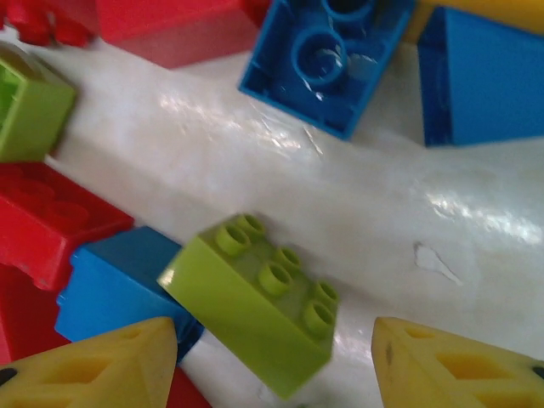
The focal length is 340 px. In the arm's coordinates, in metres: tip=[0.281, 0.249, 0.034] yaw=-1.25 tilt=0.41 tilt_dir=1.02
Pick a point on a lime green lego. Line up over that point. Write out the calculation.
Lime green lego: at (246, 288)
Going straight down, the gripper lands at: (274, 333)
Error right in the image ≈ -0.007 m
Error up in the image ≈ 0.015 m
Image right, in the arm's axes = (cos(yaw), sin(yaw)) = (cos(-1.25), sin(-1.25)) = (0.315, -0.949)
Image up, in the arm's axes = (-sin(yaw), cos(yaw)) = (0.949, 0.315)
Move = error right × image right + error up × image up = -0.007 × (0.315, -0.949) + 0.015 × (0.949, 0.315) = (0.012, 0.011) m
Goal = tip + move = (0.281, 0.249) + (0.012, 0.011) = (0.293, 0.260) m
Distance to move = √(0.012² + 0.011²) = 0.016 m
Lined up before moving (within 0.02 m)? 0.016 < 0.02, so yes
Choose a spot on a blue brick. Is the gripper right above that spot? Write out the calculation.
Blue brick: at (482, 70)
Going straight down, the gripper lands at: (274, 333)
Error right in the image ≈ 0.044 m
Error up in the image ≈ 0.066 m
Image right, in the arm's axes = (cos(yaw), sin(yaw)) = (cos(-1.25), sin(-1.25)) = (0.315, -0.949)
Image up, in the arm's axes = (-sin(yaw), cos(yaw)) = (0.949, 0.315)
Move = error right × image right + error up × image up = 0.044 × (0.315, -0.949) + 0.066 × (0.949, 0.315) = (0.076, -0.021) m
Goal = tip + move = (0.281, 0.249) + (0.076, -0.021) = (0.357, 0.228) m
Distance to move = √(0.076² + (-0.021)²) = 0.079 m
Lined up (within 0.02 m)? 0.079 ≥ 0.02, so no
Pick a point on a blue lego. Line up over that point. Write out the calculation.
Blue lego: at (324, 51)
Going straight down, the gripper lands at: (274, 333)
Error right in the image ≈ 0.011 m
Error up in the image ≈ 0.077 m
Image right, in the arm's axes = (cos(yaw), sin(yaw)) = (cos(-1.25), sin(-1.25)) = (0.315, -0.949)
Image up, in the arm's axes = (-sin(yaw), cos(yaw)) = (0.949, 0.315)
Move = error right × image right + error up × image up = 0.011 × (0.315, -0.949) + 0.077 × (0.949, 0.315) = (0.077, 0.014) m
Goal = tip + move = (0.281, 0.249) + (0.077, 0.014) = (0.358, 0.263) m
Distance to move = √(0.077² + 0.014²) = 0.078 m
Lined up before moving (within 0.02 m)? 0.078 ≥ 0.02, so no
